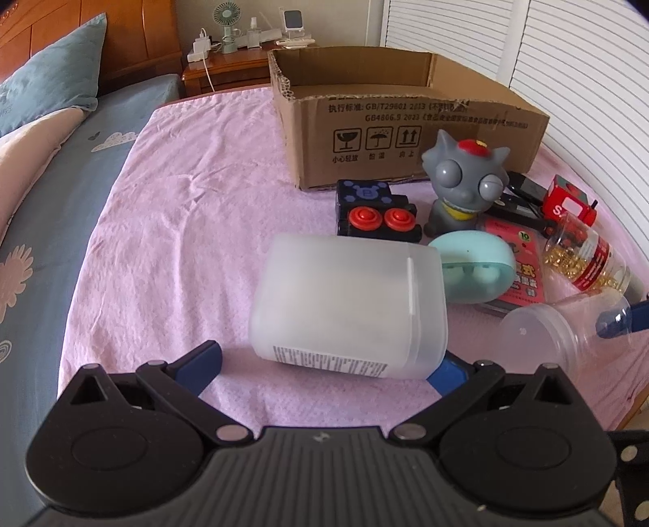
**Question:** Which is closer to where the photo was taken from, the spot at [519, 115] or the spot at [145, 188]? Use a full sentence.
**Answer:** Of the spot at [519, 115] and the spot at [145, 188], the shallower in depth is the spot at [519, 115].

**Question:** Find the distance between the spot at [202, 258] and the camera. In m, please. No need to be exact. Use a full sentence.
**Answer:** Relative to the camera, the spot at [202, 258] sits at a depth of 0.19 m.

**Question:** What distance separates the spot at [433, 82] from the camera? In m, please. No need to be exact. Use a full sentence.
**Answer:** Along the camera's viewing axis, the spot at [433, 82] is 0.38 m out.

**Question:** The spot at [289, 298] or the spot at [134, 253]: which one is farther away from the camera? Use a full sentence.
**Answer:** Comparing the spot at [134, 253] and the spot at [289, 298], the more distant object is the spot at [134, 253].

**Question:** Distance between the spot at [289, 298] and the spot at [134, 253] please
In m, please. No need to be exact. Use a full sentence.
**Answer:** From the spot at [289, 298] to the spot at [134, 253] it is 0.14 m.

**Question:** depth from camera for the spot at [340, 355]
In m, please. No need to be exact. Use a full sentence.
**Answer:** The depth at the spot at [340, 355] is 0.12 m.

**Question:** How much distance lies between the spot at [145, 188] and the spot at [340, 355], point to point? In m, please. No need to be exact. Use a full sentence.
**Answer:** The spot at [340, 355] lies at a distance from the spot at [145, 188] of about 0.23 m.

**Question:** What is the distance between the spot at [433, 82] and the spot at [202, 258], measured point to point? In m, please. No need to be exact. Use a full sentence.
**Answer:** The real-world distance between the spot at [433, 82] and the spot at [202, 258] is approximately 0.43 m.

